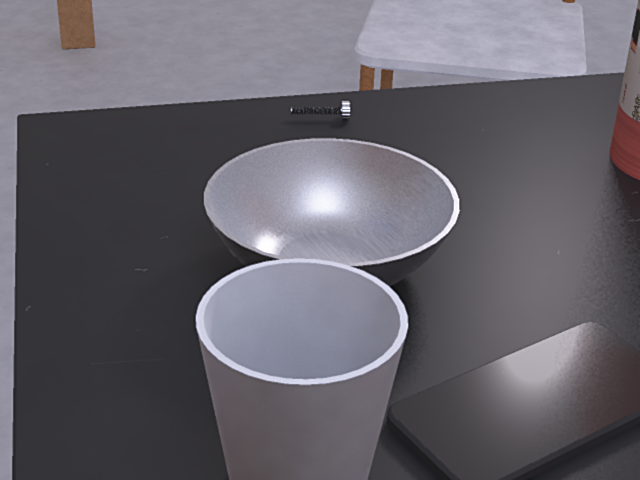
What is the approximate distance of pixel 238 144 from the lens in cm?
77.0

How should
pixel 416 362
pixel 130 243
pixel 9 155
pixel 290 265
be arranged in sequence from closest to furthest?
pixel 290 265 < pixel 416 362 < pixel 130 243 < pixel 9 155

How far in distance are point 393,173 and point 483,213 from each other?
7.2 cm

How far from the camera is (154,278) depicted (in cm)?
62.4

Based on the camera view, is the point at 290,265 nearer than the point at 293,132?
Yes

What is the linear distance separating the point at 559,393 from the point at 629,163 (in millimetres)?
263

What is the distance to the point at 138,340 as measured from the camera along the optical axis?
1.885 ft

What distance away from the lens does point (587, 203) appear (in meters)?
0.712

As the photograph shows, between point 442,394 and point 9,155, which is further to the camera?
point 9,155

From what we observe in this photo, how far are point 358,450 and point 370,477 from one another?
0.185 feet

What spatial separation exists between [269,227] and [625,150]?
0.262 meters

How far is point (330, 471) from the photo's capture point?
0.441 meters

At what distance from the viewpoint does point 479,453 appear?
0.497 m

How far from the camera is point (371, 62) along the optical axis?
80.91 inches

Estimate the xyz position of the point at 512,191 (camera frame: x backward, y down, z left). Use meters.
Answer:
(-0.723, -0.032, -0.129)

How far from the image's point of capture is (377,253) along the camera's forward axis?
646 mm

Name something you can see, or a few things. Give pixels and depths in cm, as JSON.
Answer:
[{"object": "bowl", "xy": [332, 206], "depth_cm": 67.5}, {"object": "cup", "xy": [300, 342], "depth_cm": 49.0}]

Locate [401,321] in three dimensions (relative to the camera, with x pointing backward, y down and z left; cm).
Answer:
(-43.9, 3.3, -3.3)
